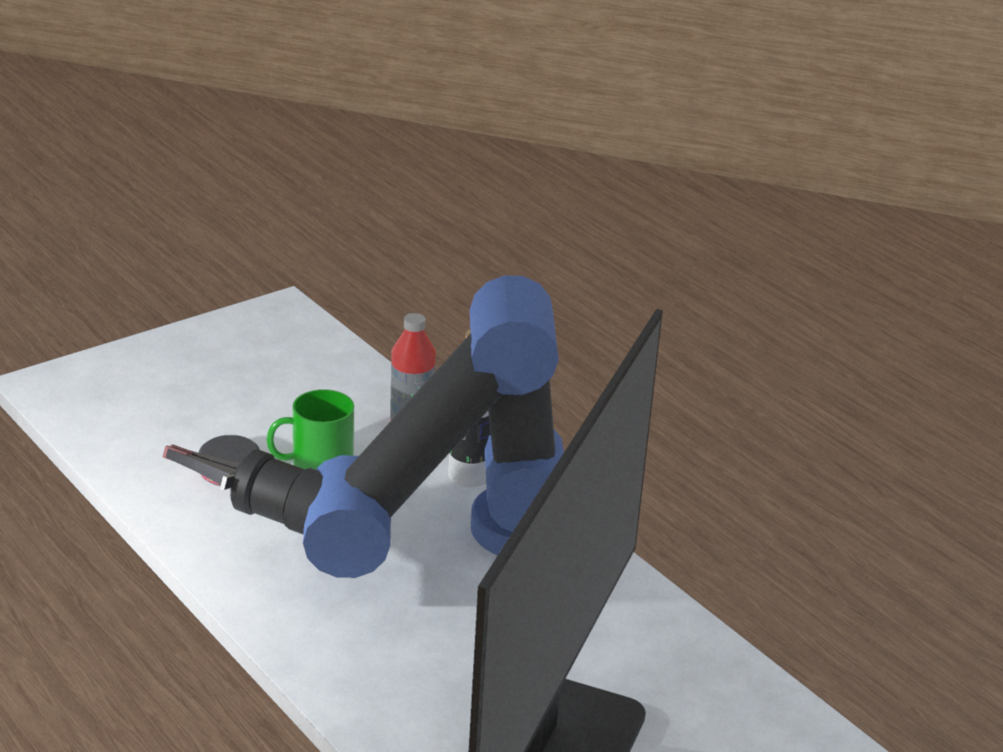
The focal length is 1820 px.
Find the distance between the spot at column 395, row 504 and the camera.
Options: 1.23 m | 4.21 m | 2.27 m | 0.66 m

2.27 m

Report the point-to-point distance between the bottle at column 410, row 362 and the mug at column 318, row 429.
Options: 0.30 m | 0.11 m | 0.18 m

0.18 m

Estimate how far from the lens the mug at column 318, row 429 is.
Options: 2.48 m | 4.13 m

2.48 m

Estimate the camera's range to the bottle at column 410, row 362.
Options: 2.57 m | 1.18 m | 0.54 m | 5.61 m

2.57 m

